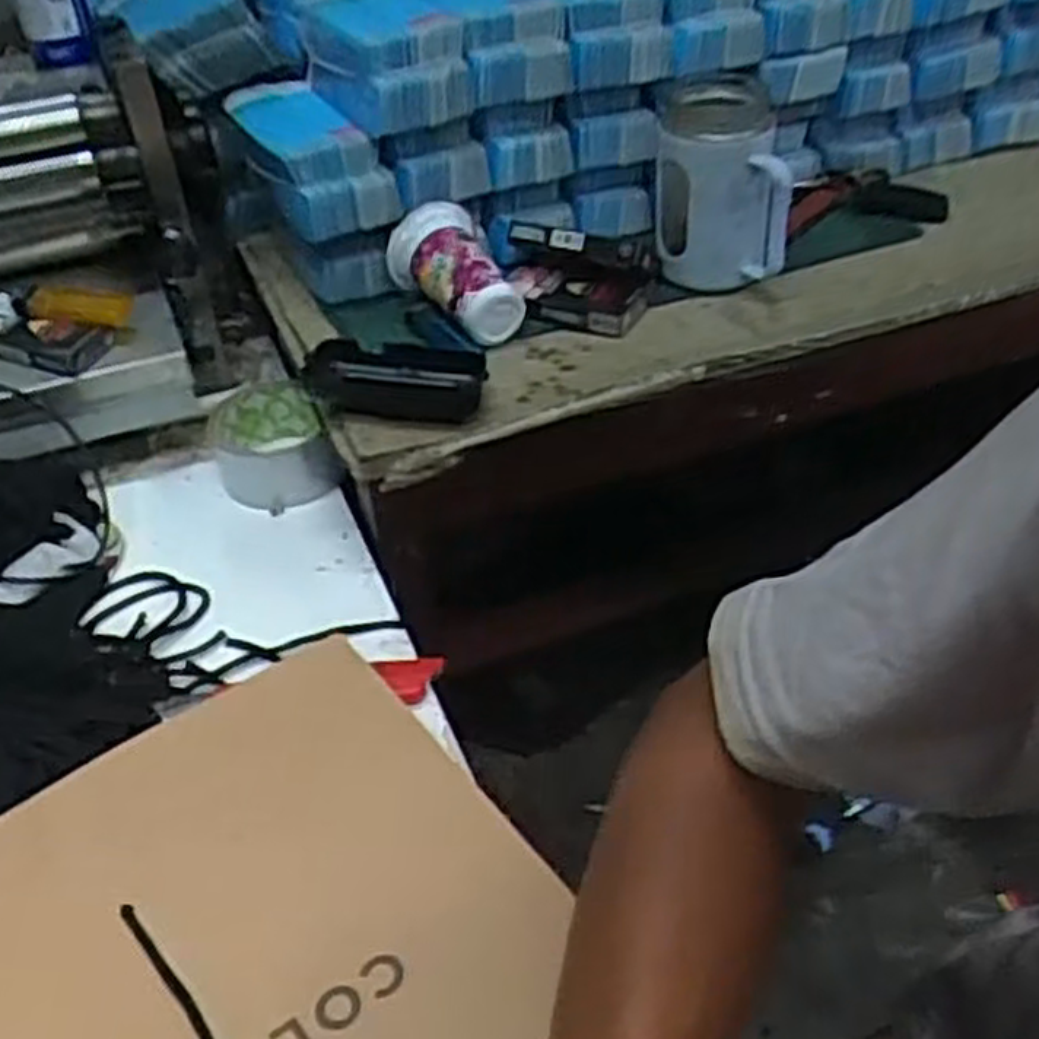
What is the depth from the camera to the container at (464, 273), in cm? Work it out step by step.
Opposite edges: (413, 209), (502, 344)
Real size across the view ~ 11.0 cm
Size in the image = sqrt((502 - 413)**2 + (344 - 209)**2) = 162 px
Focal length ~ 1100 px
Depth = focal length * real size / size in the image = 1100 * 11.0 / 162 = 74.7 cm
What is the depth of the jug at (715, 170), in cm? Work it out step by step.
Opposite edges: (723, 74), (723, 292)
Real size across the view ~ 15.5 cm
Size in the image = 292 - 74 = 218 px
Depth = focal length * real size / size in the image = 1100 * 15.5 / 218 = 78.2 cm
